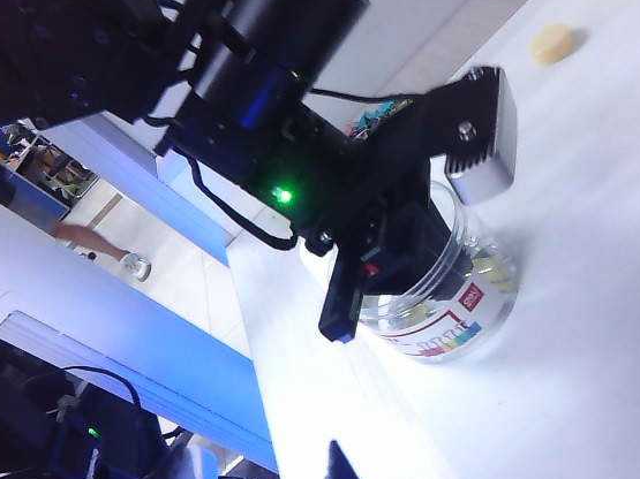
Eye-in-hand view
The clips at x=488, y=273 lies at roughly 0.30 meters from the camera.
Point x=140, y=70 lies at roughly 0.23 meters from the camera.
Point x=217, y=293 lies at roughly 2.40 meters from the camera.
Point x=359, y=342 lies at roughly 0.47 meters from the camera.
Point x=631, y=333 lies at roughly 0.26 meters from the camera.
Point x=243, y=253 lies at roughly 0.73 meters from the camera.
